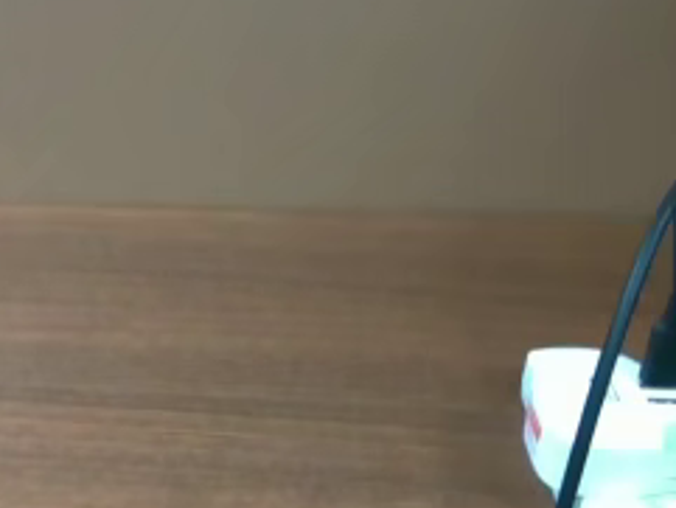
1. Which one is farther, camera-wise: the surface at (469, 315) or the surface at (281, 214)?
The surface at (281, 214) is deeper.
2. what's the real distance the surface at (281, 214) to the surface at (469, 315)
That's roughly 0.170 m.
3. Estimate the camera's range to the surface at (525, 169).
About 0.648 m.
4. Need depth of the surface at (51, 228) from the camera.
About 0.599 m.
